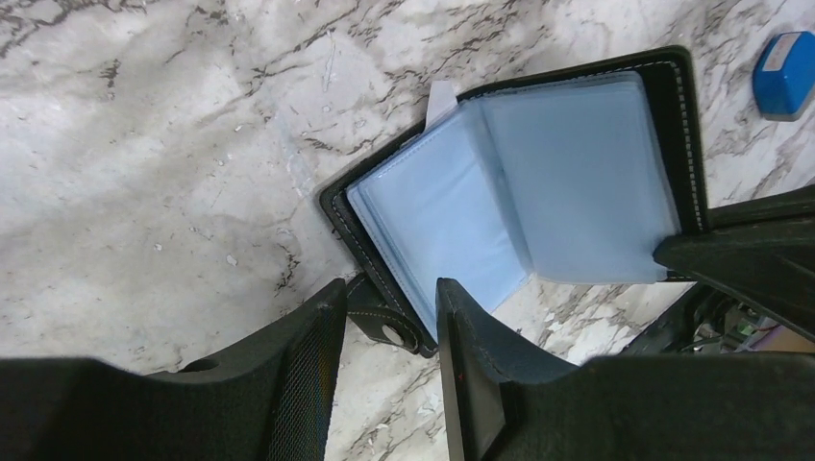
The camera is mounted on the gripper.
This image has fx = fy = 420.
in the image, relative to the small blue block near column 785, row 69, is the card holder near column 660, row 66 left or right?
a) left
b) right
a)
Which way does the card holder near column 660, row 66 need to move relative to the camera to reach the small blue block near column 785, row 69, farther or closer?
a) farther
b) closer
a)
